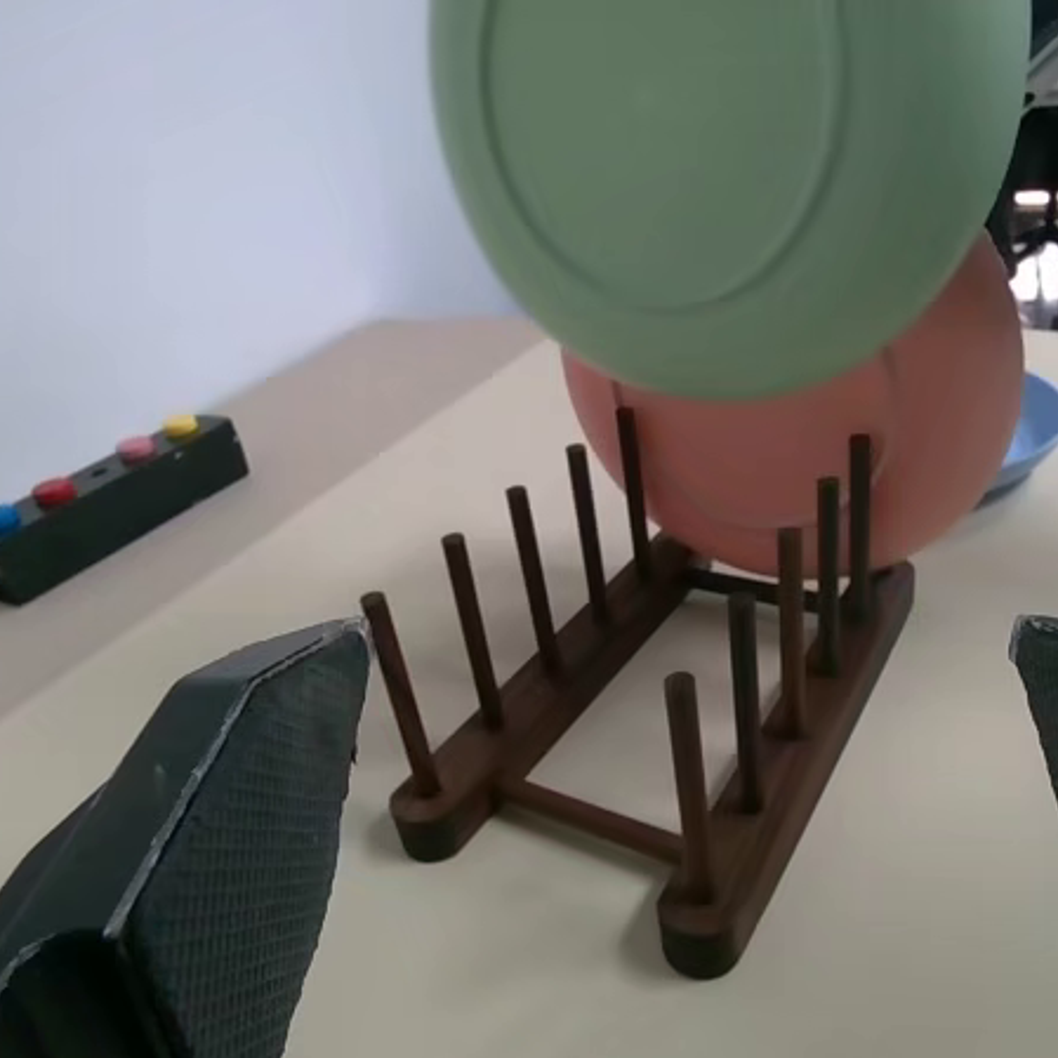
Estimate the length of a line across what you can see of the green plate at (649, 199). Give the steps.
Actual size: about 15.3 cm
Edge pixels: (463, 199), (993, 199)
Size in pixels = 993 - 463 = 530 px
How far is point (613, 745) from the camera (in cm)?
34.3
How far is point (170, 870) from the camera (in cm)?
6.2
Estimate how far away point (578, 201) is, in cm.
26.5
